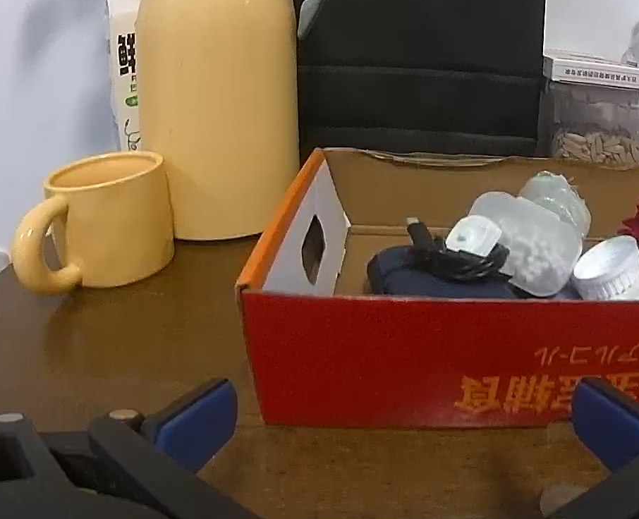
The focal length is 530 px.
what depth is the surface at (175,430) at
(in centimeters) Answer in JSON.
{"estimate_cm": 11.0}
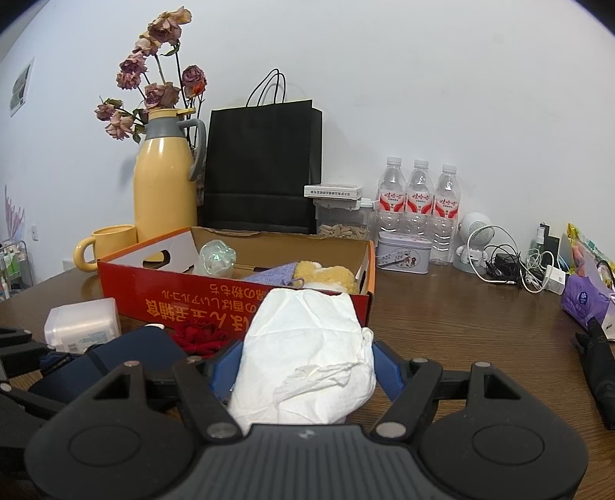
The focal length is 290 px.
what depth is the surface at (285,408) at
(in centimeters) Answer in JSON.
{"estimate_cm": 10.2}
